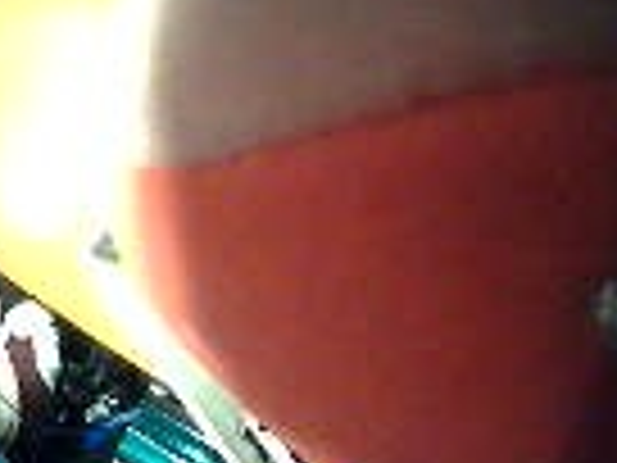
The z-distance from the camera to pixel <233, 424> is 0.218 m.
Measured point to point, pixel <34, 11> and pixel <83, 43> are 0.184 m apart.
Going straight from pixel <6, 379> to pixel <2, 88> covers 0.872 m.
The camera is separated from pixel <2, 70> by 0.424 m.
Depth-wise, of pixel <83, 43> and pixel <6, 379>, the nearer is pixel <83, 43>.
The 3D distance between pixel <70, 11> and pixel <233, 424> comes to 0.646 m.
